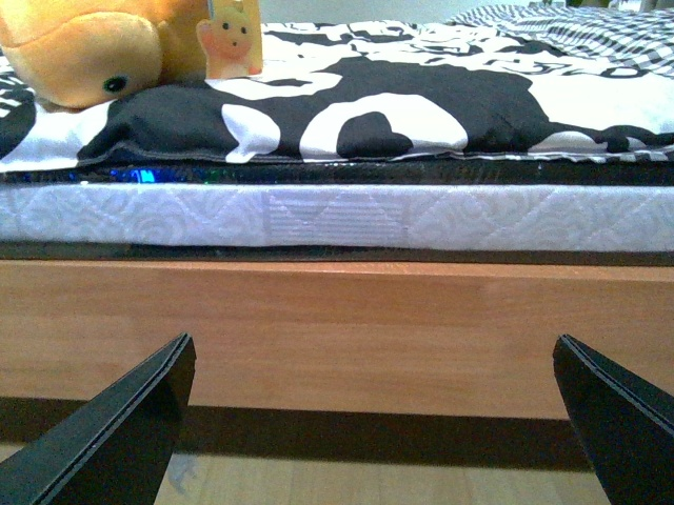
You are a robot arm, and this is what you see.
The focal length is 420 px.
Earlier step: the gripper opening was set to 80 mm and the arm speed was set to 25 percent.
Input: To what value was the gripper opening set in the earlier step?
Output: The gripper opening was set to 80 mm.
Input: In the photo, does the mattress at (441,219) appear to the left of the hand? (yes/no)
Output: no
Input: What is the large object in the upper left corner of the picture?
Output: It is an orange, rounded item that resembles a plush toy.
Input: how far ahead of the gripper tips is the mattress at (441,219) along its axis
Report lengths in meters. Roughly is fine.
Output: 0.21 meters
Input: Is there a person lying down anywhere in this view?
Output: No, there is no person visible in this view.
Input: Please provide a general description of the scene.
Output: The scene shows the side of a bed with a wooden frame and a white quilted mattress, covered by black-and-white patterned bedding. Orange plush-like items rest on top at the upper left, and a pale floor is visible below. Two dark gripper fingers extend into the view from the lower left and lower right.
